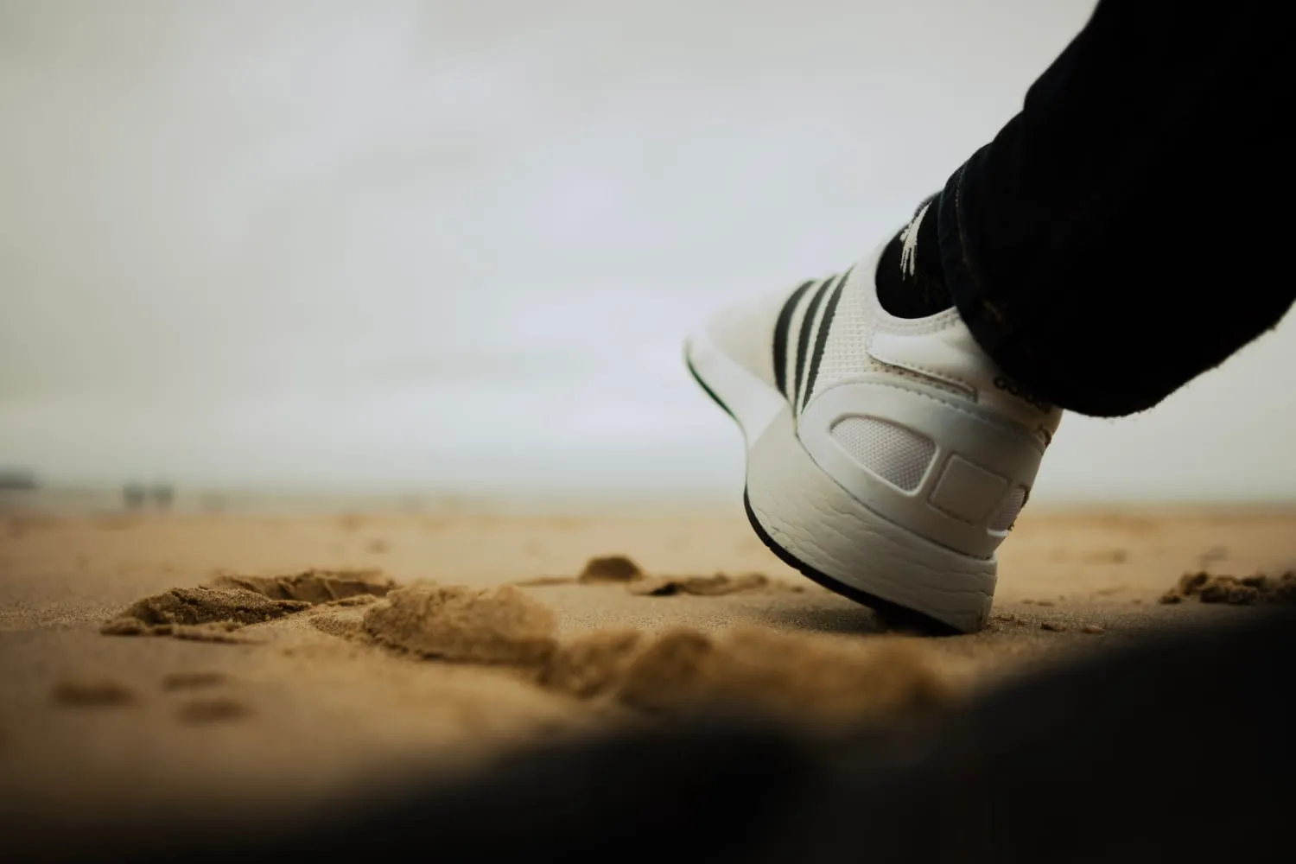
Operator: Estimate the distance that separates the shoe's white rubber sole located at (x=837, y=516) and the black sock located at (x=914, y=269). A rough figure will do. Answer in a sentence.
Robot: distance from the shoe's white rubber sole located at (x=837, y=516) to the black sock located at (x=914, y=269) is roughly 124 millimeters
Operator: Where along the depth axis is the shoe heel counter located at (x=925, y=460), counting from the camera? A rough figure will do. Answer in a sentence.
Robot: In this image, the depth of the shoe heel counter located at (x=925, y=460) is roughly 422 millimeters.
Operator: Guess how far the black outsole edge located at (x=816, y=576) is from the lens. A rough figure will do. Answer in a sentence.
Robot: The black outsole edge located at (x=816, y=576) is at a depth of 447 millimeters.
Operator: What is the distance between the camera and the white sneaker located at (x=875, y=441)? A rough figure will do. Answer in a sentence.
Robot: The range from the camera to the white sneaker located at (x=875, y=441) is 435 millimeters.
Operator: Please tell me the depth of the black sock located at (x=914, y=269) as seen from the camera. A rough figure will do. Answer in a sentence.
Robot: The camera sees the black sock located at (x=914, y=269) at a depth of 442 millimeters.
